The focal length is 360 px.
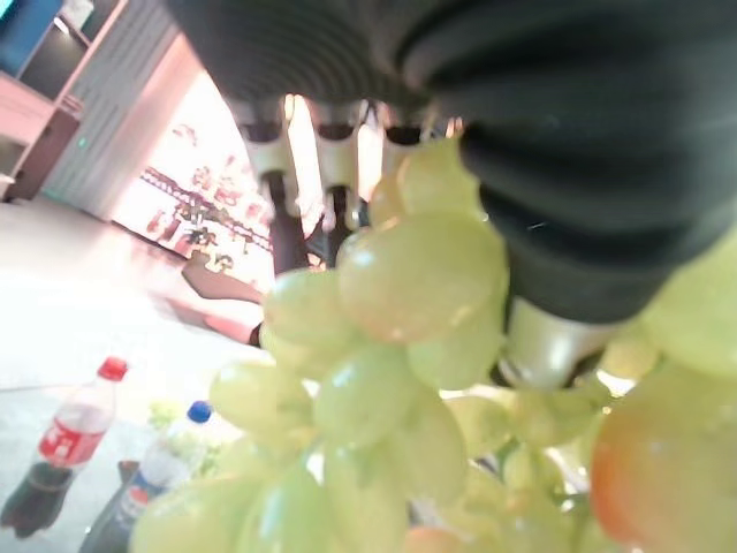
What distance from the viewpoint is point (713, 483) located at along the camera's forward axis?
5.9 cm

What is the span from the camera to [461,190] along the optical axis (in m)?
0.077

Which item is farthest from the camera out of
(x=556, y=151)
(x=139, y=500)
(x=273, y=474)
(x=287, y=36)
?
(x=139, y=500)

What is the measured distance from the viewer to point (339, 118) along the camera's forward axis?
9.8cm

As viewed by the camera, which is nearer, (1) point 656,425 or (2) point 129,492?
(1) point 656,425

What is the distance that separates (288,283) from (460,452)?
0.186ft

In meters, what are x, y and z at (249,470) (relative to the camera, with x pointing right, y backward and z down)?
(-0.031, -0.090, 0.044)

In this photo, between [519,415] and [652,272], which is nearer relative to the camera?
[652,272]

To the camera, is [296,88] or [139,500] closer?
[296,88]

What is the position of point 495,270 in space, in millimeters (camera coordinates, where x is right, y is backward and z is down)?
(22, -66, -5)

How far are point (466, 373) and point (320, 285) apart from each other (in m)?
0.038

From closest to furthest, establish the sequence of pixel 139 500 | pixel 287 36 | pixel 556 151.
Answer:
pixel 556 151, pixel 287 36, pixel 139 500

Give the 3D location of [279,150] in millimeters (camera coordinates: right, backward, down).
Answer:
(-30, -112, -45)

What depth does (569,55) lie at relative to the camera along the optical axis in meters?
0.042

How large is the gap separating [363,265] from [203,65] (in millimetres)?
57

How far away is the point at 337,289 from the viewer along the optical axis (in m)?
0.080

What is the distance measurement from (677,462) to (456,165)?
0.070m

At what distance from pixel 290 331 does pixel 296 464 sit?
0.106 feet

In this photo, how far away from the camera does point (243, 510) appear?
8.2cm

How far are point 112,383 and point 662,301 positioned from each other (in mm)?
523

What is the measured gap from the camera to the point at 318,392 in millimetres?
83

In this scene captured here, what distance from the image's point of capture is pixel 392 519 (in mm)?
79

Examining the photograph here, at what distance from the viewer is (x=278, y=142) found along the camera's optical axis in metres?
0.109
